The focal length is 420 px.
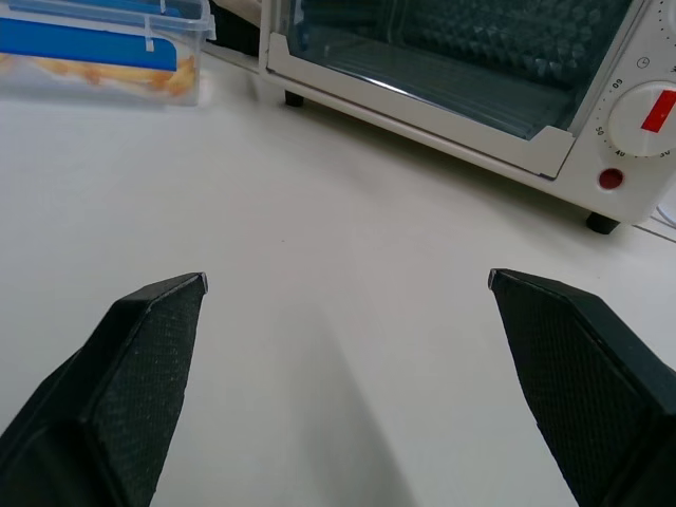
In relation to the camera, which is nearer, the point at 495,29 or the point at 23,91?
the point at 23,91

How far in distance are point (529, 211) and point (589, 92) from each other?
0.083 m

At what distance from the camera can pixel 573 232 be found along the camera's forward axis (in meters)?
0.282

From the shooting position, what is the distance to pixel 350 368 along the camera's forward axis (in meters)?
0.164

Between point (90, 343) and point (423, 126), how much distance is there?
0.928 ft

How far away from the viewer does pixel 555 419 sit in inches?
2.98

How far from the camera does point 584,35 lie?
35.0 centimetres

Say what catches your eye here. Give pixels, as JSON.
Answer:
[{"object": "oven", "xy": [466, 74]}]

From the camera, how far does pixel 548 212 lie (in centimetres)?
30.0

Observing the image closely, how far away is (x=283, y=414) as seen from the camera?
144 mm

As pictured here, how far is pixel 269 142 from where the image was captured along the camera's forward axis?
0.328 meters

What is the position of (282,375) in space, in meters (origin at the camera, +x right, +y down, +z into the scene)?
(-0.019, 0.047, 0.157)

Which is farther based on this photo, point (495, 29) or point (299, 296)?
point (495, 29)

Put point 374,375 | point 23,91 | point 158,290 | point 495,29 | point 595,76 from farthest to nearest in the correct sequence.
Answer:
point 495,29 > point 23,91 > point 595,76 > point 374,375 > point 158,290

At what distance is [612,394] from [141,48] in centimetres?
35.2

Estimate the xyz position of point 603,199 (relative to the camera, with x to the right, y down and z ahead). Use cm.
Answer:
(17.3, -3.4, 26.4)

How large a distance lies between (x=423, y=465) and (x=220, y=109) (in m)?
0.330

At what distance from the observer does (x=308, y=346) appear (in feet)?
0.558
